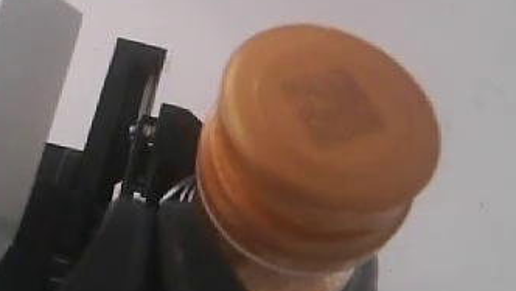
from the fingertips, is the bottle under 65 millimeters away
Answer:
yes
